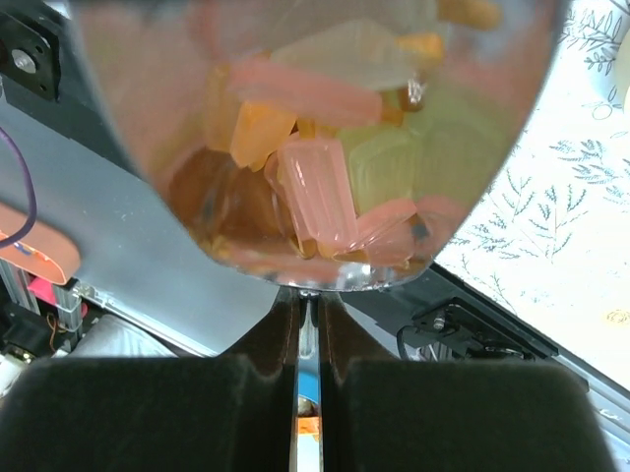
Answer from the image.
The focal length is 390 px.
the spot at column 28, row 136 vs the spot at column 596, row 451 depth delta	14.7 in
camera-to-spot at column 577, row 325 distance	13.9 in
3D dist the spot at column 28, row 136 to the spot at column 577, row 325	22.9 in
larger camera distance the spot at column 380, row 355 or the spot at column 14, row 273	the spot at column 14, row 273
